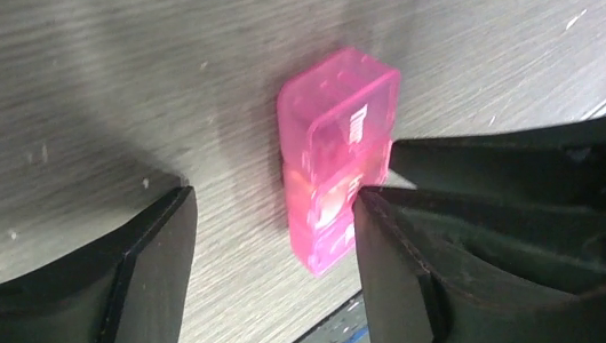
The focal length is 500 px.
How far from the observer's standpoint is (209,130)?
14.0cm

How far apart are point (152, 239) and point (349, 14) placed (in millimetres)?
95

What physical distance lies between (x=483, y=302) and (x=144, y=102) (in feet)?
0.288

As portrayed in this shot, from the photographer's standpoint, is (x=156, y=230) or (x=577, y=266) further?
(x=577, y=266)

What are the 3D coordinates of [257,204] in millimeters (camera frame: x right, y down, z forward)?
(-17, 12, 181)

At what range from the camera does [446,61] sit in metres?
0.222

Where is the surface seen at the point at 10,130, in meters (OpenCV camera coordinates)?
(-0.060, -0.008, 0.098)

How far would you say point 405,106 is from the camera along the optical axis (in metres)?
0.220

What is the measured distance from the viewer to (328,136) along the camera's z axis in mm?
140

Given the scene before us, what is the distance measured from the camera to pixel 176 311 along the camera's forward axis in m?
0.119

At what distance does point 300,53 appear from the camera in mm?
148

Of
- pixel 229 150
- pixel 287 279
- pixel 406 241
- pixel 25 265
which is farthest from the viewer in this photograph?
pixel 287 279

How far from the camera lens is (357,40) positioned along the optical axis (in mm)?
165

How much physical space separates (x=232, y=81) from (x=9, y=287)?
0.078 meters

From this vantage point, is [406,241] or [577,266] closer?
[406,241]

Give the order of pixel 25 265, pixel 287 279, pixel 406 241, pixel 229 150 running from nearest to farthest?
pixel 406 241
pixel 25 265
pixel 229 150
pixel 287 279

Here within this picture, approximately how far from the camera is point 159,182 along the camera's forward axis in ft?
0.452

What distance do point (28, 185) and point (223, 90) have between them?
54mm

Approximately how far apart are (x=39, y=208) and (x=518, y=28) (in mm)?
243

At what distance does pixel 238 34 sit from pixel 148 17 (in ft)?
0.090

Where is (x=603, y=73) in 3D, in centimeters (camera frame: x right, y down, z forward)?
(29.0, -9.5, 48.2)

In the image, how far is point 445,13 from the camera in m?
0.196
